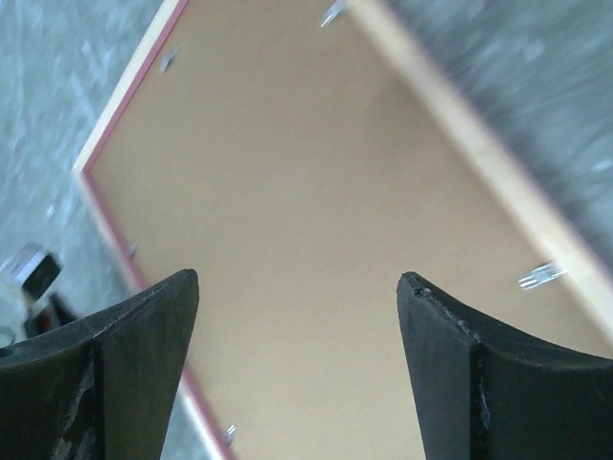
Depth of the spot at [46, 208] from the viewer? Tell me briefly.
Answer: The camera is separated from the spot at [46, 208] by 53 centimeters.
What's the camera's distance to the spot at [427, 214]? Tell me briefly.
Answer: The spot at [427, 214] appears at a camera distance of 25 centimeters.
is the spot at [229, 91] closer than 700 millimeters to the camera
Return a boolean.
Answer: true
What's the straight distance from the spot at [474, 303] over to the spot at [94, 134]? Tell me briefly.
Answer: From the spot at [474, 303] to the spot at [94, 134] it is 40 centimeters.
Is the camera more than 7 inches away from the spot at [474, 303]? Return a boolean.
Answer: true
